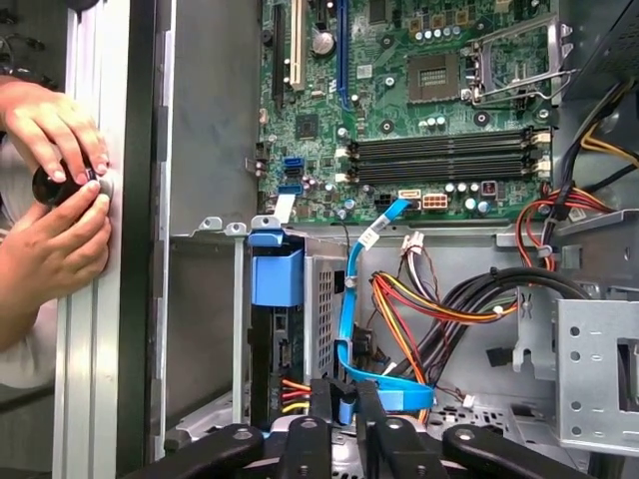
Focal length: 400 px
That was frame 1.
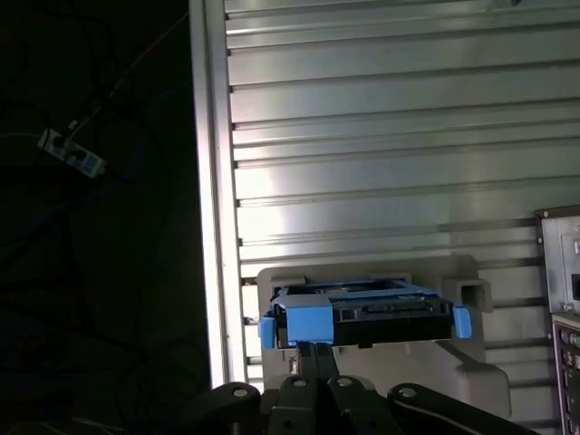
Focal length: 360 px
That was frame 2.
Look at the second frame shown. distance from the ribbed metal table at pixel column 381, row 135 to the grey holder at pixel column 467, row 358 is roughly 0.222m
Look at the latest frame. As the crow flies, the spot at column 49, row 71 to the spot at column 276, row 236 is 1.301m.
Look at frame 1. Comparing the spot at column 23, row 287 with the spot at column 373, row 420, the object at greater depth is the spot at column 23, row 287.
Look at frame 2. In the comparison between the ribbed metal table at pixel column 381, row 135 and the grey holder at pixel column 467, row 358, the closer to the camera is the grey holder.
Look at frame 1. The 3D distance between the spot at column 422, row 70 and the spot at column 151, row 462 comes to 0.341m.
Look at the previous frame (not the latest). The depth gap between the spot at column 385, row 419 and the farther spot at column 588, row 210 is 0.140m.
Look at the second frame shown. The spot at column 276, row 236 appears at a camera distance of 0.365m.
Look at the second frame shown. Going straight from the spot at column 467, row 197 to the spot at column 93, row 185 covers 1.196m.
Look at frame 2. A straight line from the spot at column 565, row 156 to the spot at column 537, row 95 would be 0.068m long.
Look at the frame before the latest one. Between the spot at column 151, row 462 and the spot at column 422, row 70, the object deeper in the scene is the spot at column 422, row 70.
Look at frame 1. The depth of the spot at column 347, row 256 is 0.297m.
